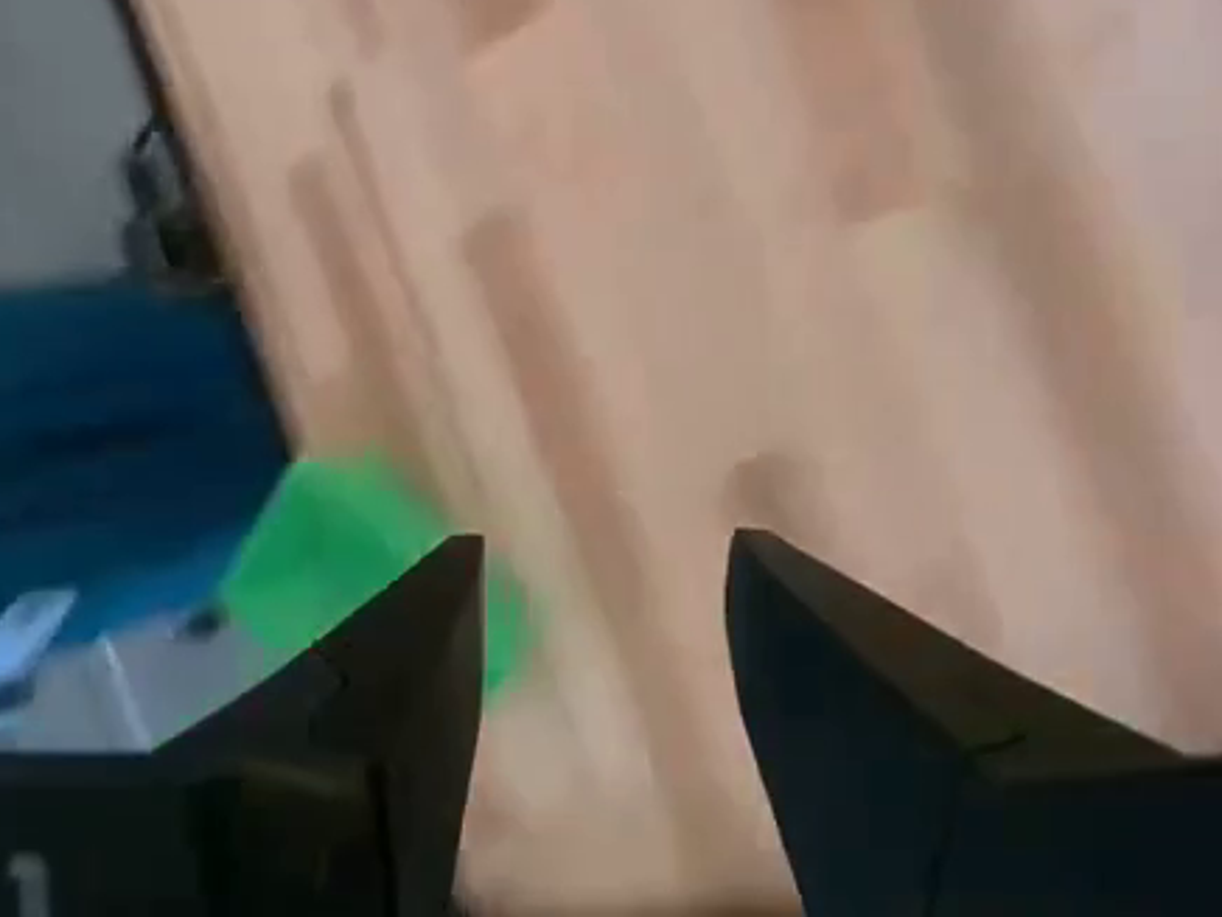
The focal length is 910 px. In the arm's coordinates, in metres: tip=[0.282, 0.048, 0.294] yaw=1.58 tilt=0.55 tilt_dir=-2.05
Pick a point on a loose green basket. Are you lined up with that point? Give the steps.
Loose green basket: pixel (348, 567)
Going straight down, the gripper lands at: (895, 390)
Error right in the image ≈ -0.275 m
Error up in the image ≈ -0.109 m
Image right, in the arm's axes = (cos(yaw), sin(yaw)) = (cos(1.58), sin(1.58)) = (-0.009, 1.000)
Image up, in the arm's axes = (-sin(yaw), cos(yaw)) = (-1.000, -0.009)
Move = error right × image right + error up × image up = -0.275 × (-0.009, 1.000) + (-0.109) × (-1.000, -0.009) = (0.111, -0.274) m
Target = tip + move = (0.282, 0.048) + (0.111, -0.274) = (0.393, -0.226) m
Distance to move = √(0.111² + (-0.274)²) = 0.296 m
Lined up (within 0.02 m)? 0.296 ≥ 0.02, so no
